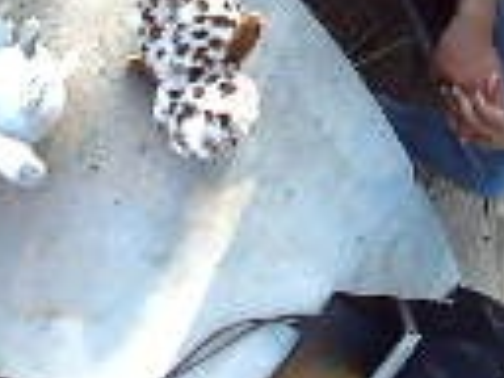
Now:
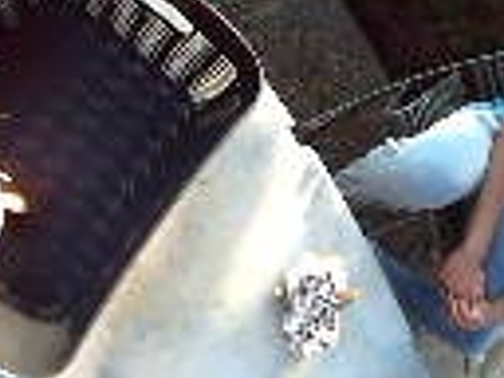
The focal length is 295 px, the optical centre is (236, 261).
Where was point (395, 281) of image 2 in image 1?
[388, 110]
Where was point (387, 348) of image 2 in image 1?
[375, 177]
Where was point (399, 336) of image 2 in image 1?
[391, 159]
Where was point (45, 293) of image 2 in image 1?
out of view
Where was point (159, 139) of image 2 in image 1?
out of view
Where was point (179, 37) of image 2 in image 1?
out of view
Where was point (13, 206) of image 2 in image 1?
out of view
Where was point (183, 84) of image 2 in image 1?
out of view
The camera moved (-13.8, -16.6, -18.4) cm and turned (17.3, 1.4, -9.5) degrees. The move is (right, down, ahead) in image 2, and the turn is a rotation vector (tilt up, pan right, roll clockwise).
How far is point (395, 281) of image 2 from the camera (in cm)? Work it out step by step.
In image 1: (388, 110)
Lens distortion: too large to triangulate
Estimated depth: about 98.3 cm
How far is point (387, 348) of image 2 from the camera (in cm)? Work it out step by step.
In image 1: (375, 177)
Lens distortion: too large to triangulate
Estimated depth: about 63.9 cm
